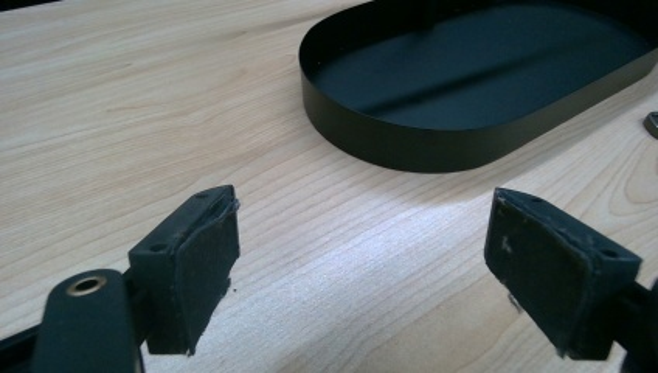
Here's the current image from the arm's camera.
Question: Between the black oval tray at (419, 143) and pixel (474, 61), what's closest to the camera?
Answer: the black oval tray at (419, 143)

Question: Length of the straight line joining pixel (109, 210) and the table at (157, 101)?
Answer: about 9.4 centimetres

Question: I need to know: is the table at (157, 101) nearer the camera than pixel (301, 255) is? Yes or no?
Answer: no

Question: Is pixel (104, 260) nearer to the camera than pixel (528, 64), or the other way round?
Answer: pixel (104, 260)

Question: i need the depth for pixel (95, 226)
Answer: about 16.5 centimetres

Question: So how far away from us is pixel (109, 210) in this picture?
Answer: about 17.1 centimetres

Question: Estimate depth: pixel (154, 305).
Answer: about 6.6 centimetres

Question: Estimate, in the real 3D scene, the distance from the black oval tray at (419, 143) to pixel (474, 61).
Answer: about 13.0 centimetres

